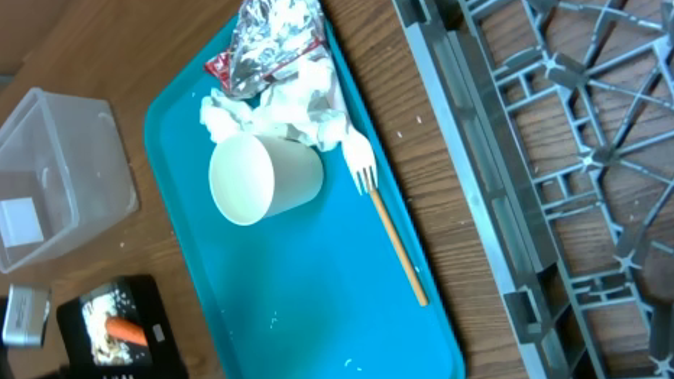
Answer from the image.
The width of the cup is 67mm.
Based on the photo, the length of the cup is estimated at 98mm.
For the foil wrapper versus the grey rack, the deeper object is the foil wrapper.
